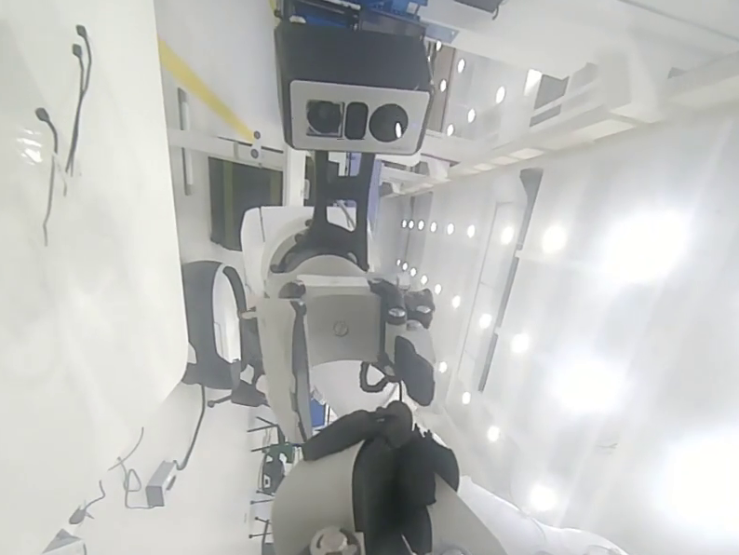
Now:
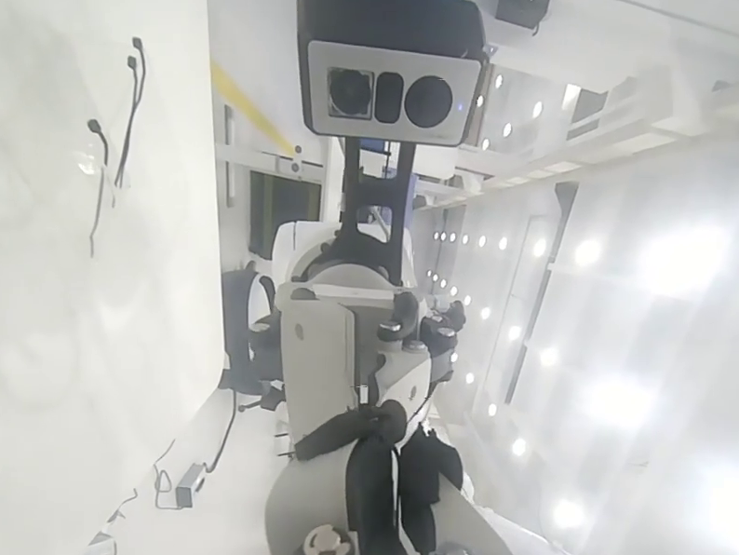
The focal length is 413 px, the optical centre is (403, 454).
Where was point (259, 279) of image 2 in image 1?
[222, 270]
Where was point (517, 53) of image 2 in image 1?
[478, 37]
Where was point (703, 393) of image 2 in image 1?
[666, 375]
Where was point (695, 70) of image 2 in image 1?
[652, 56]
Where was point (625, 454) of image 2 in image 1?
[595, 437]
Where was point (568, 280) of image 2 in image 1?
[536, 267]
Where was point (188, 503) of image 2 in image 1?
[159, 502]
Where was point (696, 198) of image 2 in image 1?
[656, 184]
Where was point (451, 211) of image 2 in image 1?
[418, 199]
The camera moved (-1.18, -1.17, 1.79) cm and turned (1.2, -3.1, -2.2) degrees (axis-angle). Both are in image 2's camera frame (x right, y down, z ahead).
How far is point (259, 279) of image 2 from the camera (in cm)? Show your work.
In image 1: (222, 270)
Lens distortion: small
Corrected for the turn = (222, 270) rotated by (-1.2, 3.1, 2.2) degrees = (256, 278)
Shift in x = 256 - 259 = -3 px, too small to triangulate
Depth by eye ≈ 244.2 cm
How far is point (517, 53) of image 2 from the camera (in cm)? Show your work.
In image 1: (478, 37)
Lens distortion: small
Corrected for the turn = (478, 37) rotated by (-1.2, 3.1, 2.2) degrees = (515, 53)
Shift in x = 515 - 517 = -2 px, too small to triangulate
Depth by eye ≈ 521.7 cm
